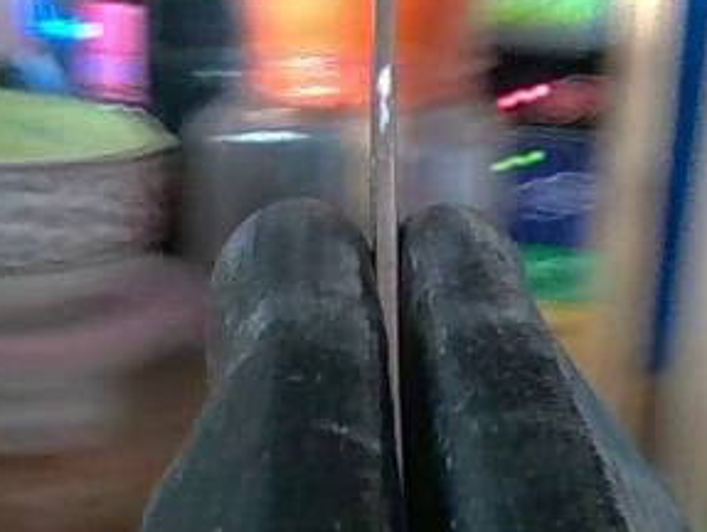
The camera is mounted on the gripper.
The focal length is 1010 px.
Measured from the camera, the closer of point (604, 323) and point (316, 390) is point (316, 390).
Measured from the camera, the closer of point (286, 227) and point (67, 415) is point (286, 227).
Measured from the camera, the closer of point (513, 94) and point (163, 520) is point (163, 520).
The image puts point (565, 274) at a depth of 33.8 cm.
